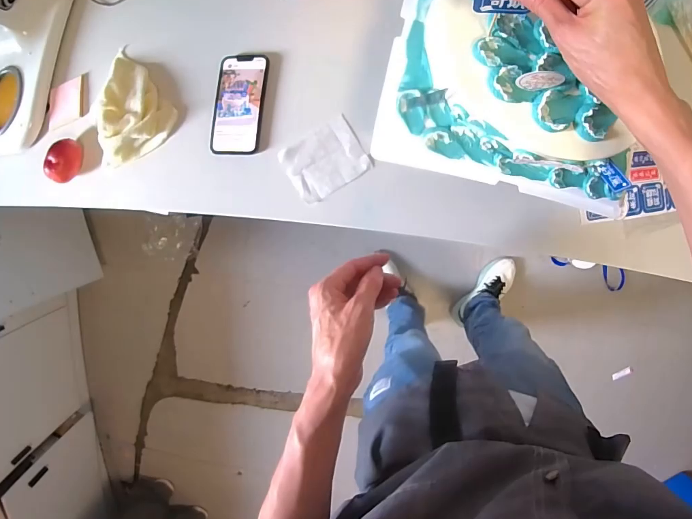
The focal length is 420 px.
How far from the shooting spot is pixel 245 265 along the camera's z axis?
56.32 inches

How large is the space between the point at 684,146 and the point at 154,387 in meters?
1.724

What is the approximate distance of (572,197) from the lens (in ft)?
1.414

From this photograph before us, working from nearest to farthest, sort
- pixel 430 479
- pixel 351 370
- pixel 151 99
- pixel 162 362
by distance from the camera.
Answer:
pixel 430 479 → pixel 351 370 → pixel 151 99 → pixel 162 362

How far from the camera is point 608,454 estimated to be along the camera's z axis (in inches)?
16.38

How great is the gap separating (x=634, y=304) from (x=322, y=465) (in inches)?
60.96

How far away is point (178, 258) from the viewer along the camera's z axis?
4.590 ft

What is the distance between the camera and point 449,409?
0.439m

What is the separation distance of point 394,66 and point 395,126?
72 millimetres

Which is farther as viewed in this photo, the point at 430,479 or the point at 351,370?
the point at 351,370

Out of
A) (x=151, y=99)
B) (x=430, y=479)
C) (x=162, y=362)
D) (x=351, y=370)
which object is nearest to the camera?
(x=430, y=479)

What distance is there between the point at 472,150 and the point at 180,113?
42.3cm

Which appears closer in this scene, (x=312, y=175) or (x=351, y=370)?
(x=351, y=370)

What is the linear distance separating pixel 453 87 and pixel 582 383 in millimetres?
1550

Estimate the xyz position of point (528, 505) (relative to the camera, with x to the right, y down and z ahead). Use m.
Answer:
(0.131, 0.181, 0.249)

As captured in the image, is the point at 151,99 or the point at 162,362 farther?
the point at 162,362

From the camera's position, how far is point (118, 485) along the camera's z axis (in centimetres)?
150.5

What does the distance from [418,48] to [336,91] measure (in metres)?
0.182

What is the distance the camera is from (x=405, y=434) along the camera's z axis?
432 mm

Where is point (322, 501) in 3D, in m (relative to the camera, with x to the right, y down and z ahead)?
(-0.030, 0.236, 0.365)

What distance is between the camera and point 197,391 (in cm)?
148.3

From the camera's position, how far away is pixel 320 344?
38.8 centimetres

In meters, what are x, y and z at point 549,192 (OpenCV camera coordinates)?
(0.227, -0.081, 0.431)
